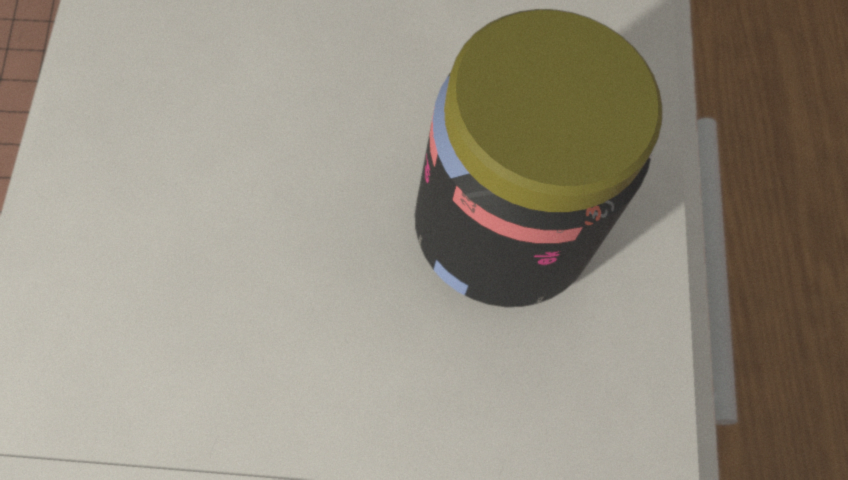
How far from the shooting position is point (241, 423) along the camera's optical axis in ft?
1.04

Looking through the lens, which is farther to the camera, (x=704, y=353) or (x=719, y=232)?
(x=719, y=232)

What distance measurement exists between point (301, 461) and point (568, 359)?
10.3cm

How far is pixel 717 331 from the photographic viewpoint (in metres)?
0.42

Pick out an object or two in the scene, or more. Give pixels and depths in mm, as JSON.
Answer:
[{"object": "jar", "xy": [533, 154], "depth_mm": 260}]

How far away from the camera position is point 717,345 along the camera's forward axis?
421mm

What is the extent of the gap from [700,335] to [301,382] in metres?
0.15

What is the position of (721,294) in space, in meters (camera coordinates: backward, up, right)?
(-0.430, -0.025, 0.139)

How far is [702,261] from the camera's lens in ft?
1.21

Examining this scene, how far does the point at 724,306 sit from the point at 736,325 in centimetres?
111.0

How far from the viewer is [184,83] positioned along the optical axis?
1.208 feet

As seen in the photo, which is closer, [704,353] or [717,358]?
[704,353]

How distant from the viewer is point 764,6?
1737 millimetres

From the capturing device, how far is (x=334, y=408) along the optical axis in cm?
32.2

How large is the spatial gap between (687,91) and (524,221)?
0.17m

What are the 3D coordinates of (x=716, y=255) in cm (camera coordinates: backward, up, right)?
(-43.8, -0.7, 13.9)

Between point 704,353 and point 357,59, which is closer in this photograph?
point 704,353

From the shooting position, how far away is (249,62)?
37.5 cm
